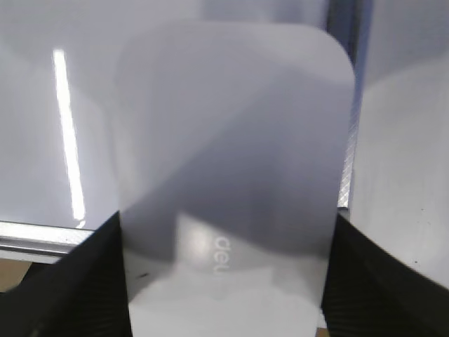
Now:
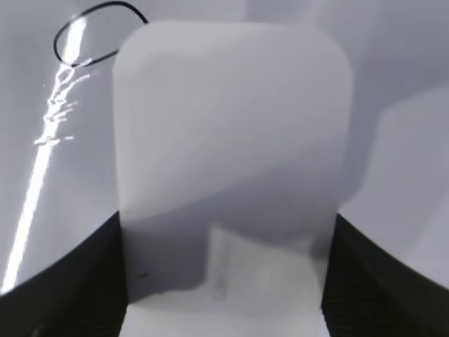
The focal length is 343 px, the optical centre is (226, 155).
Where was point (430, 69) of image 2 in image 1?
out of view
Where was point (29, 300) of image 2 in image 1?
on the gripper
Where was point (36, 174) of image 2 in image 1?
out of view
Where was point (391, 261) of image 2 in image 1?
on the gripper
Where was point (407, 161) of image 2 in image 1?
out of view
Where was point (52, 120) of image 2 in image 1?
out of view
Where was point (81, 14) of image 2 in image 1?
out of view
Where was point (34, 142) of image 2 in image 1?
out of view
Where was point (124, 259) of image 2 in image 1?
on the gripper
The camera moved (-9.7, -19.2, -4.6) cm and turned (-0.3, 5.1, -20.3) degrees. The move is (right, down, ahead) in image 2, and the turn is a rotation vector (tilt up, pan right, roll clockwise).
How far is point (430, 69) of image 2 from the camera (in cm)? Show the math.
Same point in image 1: out of view, so can't triangulate
Estimated depth ≈ 16.9 cm
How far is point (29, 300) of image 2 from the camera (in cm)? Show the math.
Same point in image 1: it moves with the camera, so can't triangulate
Estimated depth ≈ 6.8 cm
